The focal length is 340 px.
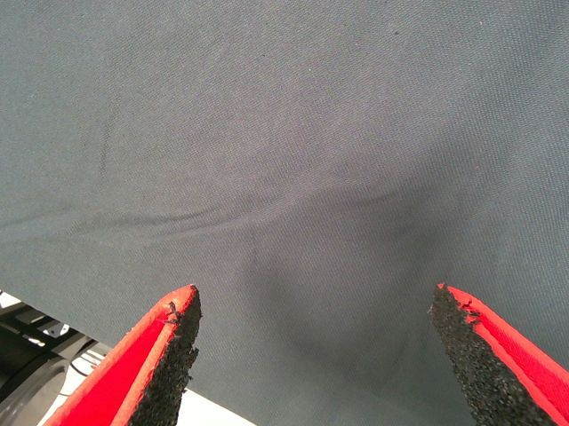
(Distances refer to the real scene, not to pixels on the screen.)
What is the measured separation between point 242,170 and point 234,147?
0.033 feet

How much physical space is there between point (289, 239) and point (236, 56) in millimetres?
77

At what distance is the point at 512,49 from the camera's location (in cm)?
12.2

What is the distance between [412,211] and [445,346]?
63 mm

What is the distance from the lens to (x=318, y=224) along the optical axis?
0.147 meters

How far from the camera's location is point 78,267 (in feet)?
0.544

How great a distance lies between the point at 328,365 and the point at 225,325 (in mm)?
53

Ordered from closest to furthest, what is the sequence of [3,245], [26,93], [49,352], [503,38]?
1. [503,38]
2. [26,93]
3. [3,245]
4. [49,352]

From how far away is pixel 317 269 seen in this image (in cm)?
15.2

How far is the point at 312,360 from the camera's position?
0.165m

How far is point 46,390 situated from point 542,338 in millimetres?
549

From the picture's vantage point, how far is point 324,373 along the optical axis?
6.53 inches

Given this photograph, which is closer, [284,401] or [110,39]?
[110,39]

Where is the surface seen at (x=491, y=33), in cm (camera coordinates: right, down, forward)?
(7.3, -6.7, 12.2)

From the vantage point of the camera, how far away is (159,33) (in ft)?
0.439

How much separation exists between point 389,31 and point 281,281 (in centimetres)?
11.0

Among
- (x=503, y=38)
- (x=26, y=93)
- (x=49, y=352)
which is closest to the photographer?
(x=503, y=38)

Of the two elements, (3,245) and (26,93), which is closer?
(26,93)

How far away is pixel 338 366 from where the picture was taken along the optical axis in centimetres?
16.4

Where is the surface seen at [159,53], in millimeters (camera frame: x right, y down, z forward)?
(-51, -66, 136)

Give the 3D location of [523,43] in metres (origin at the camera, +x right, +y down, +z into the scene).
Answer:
(0.085, -0.063, 0.122)

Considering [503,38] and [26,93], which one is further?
[26,93]

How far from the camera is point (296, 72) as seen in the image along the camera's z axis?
132mm
